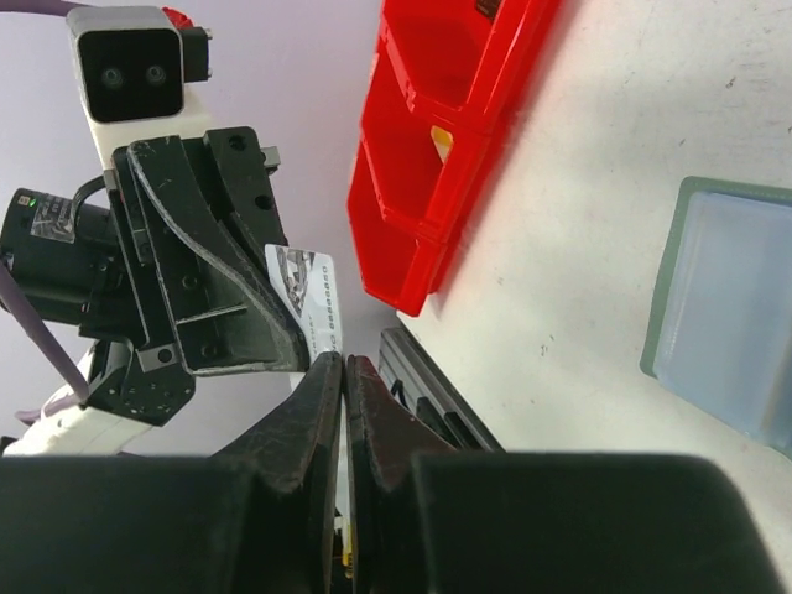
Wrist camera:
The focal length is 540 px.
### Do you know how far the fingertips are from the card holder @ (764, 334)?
18 centimeters

